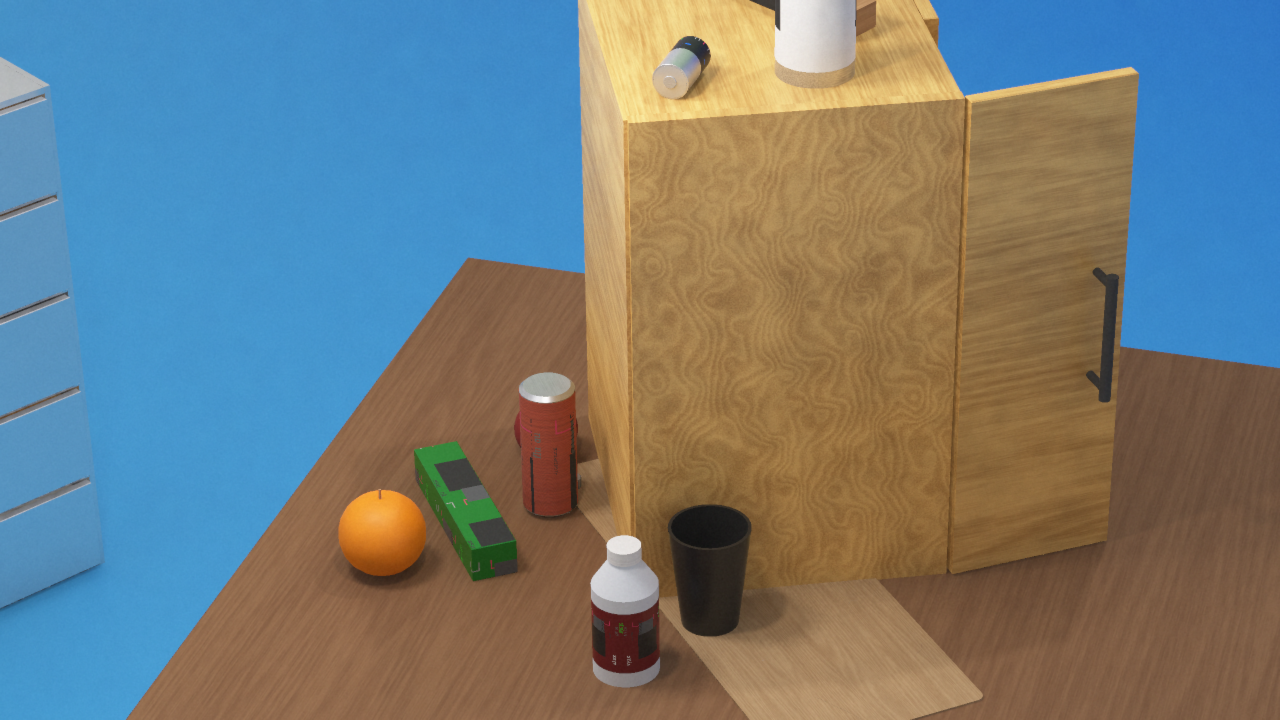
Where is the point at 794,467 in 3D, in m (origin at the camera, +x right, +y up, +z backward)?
(0.139, -0.097, -2.942)

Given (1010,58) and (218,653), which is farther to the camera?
(1010,58)

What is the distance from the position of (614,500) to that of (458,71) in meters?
2.996

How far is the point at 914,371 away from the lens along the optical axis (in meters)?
2.909

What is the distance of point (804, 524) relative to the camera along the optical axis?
2974mm

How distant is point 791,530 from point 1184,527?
1.285 feet

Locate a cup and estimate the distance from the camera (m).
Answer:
(709, 566), 2.888 m

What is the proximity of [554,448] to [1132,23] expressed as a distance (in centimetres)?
330.1

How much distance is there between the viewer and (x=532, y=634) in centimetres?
294.7

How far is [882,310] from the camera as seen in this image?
2873mm

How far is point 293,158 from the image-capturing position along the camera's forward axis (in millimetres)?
5690

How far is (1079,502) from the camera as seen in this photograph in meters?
3.028

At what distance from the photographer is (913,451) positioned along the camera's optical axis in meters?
2.951

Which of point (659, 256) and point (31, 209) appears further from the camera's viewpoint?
point (31, 209)

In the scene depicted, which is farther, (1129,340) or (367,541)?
(1129,340)

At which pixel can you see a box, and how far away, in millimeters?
(465,511), 3060 millimeters

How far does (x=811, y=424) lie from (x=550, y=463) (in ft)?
0.939

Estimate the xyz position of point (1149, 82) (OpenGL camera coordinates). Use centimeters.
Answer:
(92.2, 50.2, -590.7)

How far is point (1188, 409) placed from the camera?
3271 mm
